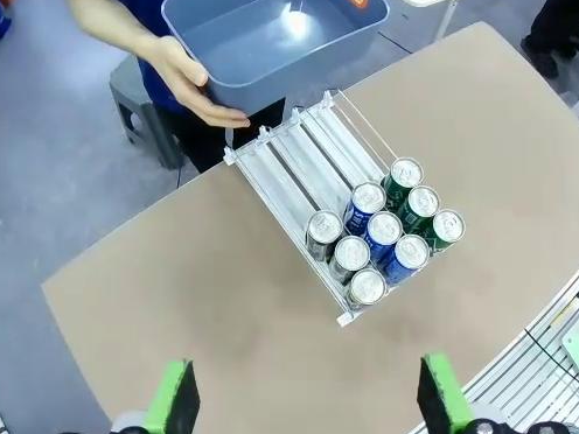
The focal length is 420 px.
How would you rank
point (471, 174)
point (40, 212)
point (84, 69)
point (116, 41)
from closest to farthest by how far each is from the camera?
point (116, 41) < point (471, 174) < point (40, 212) < point (84, 69)

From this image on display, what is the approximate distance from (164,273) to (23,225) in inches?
54.07

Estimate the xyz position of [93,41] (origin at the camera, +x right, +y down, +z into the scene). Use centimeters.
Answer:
(-108.4, -97.3, 201.4)

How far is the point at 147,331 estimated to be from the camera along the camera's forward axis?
682mm

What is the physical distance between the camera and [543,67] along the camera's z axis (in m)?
1.978

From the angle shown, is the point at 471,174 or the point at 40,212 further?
the point at 40,212

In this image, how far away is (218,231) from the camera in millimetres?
742

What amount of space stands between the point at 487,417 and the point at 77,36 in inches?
100.42

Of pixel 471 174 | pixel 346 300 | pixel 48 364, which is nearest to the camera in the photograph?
pixel 346 300

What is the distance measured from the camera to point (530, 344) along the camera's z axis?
0.802m

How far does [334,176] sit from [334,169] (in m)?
0.015

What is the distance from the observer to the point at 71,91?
6.241 feet

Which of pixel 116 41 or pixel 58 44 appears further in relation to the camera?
pixel 58 44

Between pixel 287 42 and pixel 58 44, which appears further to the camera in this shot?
pixel 58 44

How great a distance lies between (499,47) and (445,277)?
61.8 centimetres

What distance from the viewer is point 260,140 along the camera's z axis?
2.599ft

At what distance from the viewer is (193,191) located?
76.5cm

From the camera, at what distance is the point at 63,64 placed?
1965mm

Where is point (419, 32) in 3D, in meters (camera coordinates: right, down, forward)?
(0.693, -1.009, 2.055)

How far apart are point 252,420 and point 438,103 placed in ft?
2.364

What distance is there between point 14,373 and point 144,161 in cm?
110.3

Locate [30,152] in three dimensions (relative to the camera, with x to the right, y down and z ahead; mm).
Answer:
(-1273, -328, 1785)

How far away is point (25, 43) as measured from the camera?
2034 millimetres
